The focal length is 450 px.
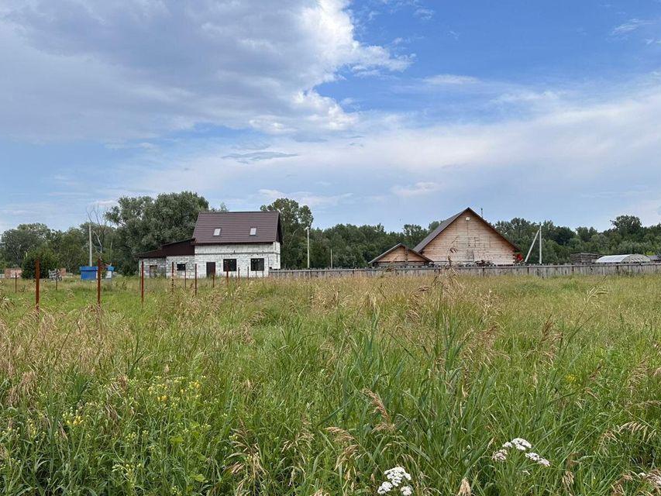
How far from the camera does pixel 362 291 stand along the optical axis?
8692 millimetres

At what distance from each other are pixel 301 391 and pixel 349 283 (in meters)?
9.94

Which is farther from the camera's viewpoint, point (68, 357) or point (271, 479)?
point (68, 357)

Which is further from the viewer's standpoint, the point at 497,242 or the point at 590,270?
the point at 497,242

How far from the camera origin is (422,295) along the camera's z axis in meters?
4.01

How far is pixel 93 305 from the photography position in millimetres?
4452

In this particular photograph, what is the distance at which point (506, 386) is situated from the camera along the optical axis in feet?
10.1

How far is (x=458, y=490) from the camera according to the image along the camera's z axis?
212 centimetres

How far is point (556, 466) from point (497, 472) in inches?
14.5

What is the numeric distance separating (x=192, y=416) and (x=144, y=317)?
3.40 meters

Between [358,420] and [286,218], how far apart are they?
70.8m

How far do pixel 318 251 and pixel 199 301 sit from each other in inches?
2518

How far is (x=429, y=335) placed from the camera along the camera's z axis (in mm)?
3144

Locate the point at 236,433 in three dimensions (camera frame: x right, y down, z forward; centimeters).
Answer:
(-56, 110, 263)

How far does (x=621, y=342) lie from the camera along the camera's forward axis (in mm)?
4986

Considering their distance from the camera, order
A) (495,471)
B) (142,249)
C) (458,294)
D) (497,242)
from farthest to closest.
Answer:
1. (142,249)
2. (497,242)
3. (458,294)
4. (495,471)

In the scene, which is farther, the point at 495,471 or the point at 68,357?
the point at 68,357

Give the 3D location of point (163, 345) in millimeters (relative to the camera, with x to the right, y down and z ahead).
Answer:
(-1474, 857, 3893)

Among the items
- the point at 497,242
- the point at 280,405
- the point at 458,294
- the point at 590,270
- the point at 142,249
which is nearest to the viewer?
the point at 280,405

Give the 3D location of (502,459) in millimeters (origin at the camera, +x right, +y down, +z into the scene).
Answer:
(832, 1026, 2172)

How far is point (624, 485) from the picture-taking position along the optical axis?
255 centimetres

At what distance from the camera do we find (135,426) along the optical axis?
8.78ft

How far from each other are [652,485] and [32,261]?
158 feet
